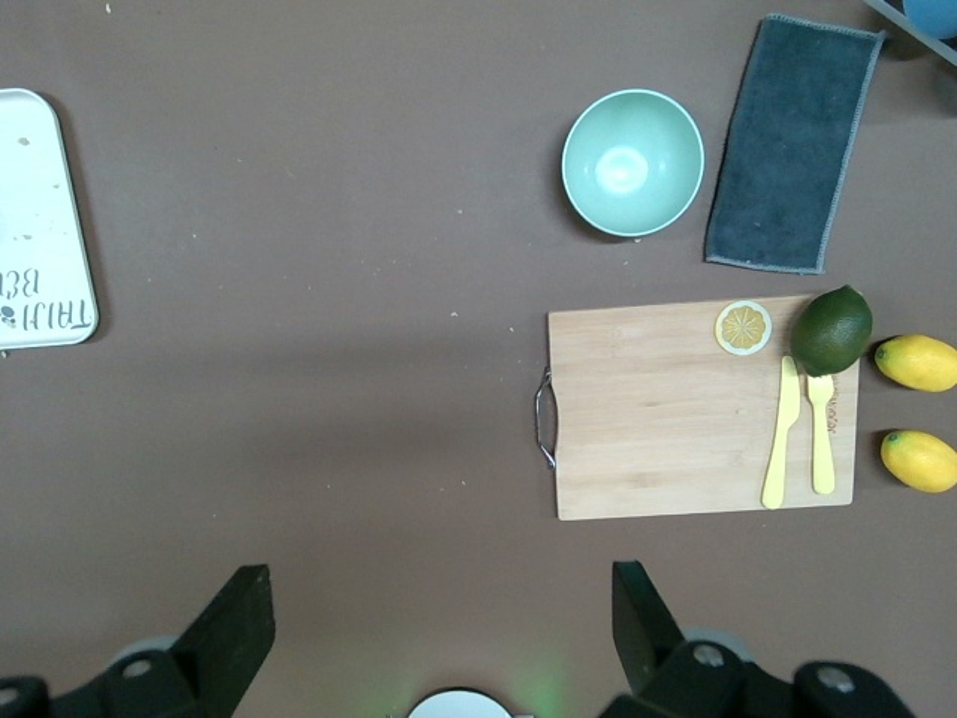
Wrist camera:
Within the frame, could more equal-width items be lined up side by side to the right of the pale yellow knife @ x=788, y=403 than to its left?
Answer: no
Is the lemon slice @ x=742, y=328 less or more of a hazard to an arm working on the right side of the view than to one on the left?
Answer: more
To slide the pale yellow knife @ x=788, y=403 toward the centre of the photo, which side of it should I push, left or right?
Answer: right
